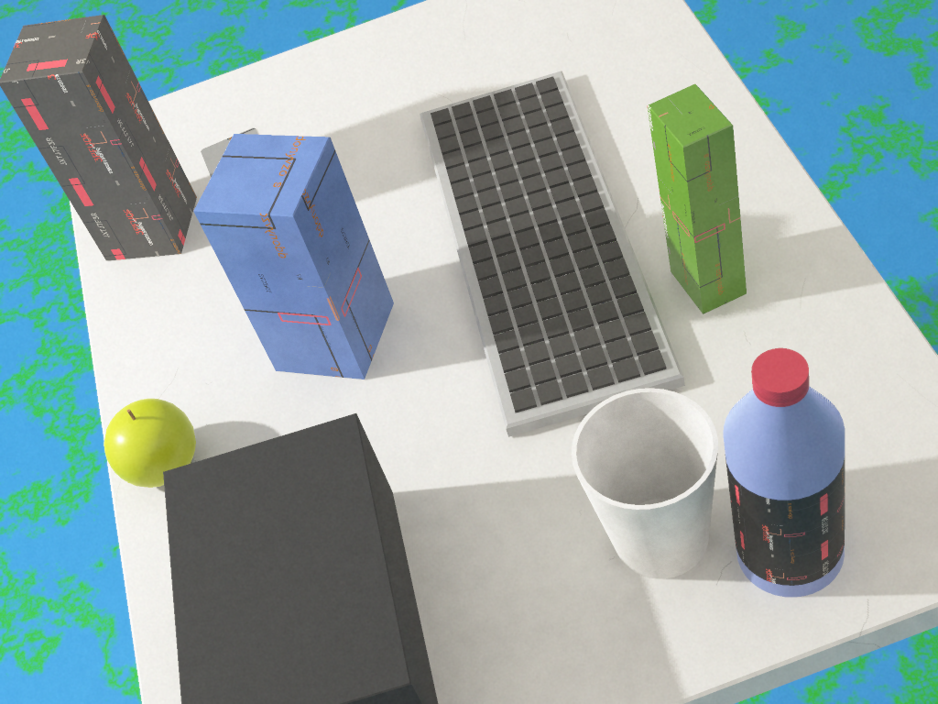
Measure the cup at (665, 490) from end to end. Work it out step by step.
True size ~ 12.0 cm
Edge pixels: (617, 394), (700, 559)
Size in the image = sqrt((700 - 617)**2 + (559 - 394)**2) = 185 px
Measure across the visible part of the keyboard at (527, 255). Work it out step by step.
True size ~ 12.9 cm
Edge pixels: (463, 274), (624, 228)
Size in the image = sqrt((624 - 463)**2 + (274 - 228)**2) = 167 px
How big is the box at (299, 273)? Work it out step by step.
True size ~ 19.7 cm
Edge pixels: (246, 134), (339, 377)
Size in the image = sqrt((339 - 246)**2 + (377 - 134)**2) = 260 px
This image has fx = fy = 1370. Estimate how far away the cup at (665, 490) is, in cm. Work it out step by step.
Distance = focal length * true size / size in the image = 1370 * 12.0 / 185 = 88.9 cm
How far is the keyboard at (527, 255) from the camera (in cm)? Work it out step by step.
Distance = focal length * true size / size in the image = 1370 * 12.9 / 167 = 105.8 cm
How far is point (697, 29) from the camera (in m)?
1.210
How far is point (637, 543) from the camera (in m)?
0.836
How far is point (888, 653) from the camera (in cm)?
170.6
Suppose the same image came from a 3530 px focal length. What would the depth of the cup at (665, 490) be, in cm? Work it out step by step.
Distance = focal length * true size / size in the image = 3530 * 12.0 / 185 = 229.0 cm
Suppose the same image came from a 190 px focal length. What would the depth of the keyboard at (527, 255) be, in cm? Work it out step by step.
Distance = focal length * true size / size in the image = 190 * 12.9 / 167 = 14.7 cm
